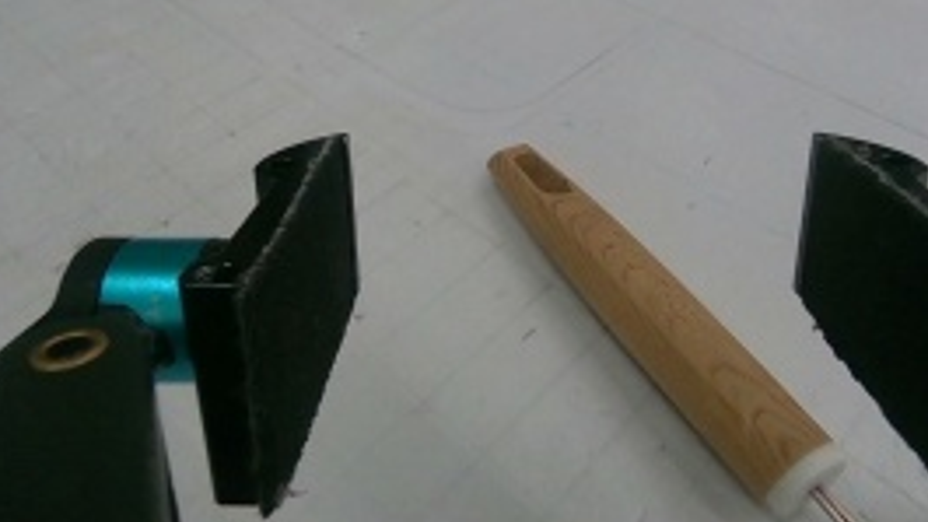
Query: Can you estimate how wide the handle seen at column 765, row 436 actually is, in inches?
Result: 0.8
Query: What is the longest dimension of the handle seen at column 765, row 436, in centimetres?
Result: 11.8
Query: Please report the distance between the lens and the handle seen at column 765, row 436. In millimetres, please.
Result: 155
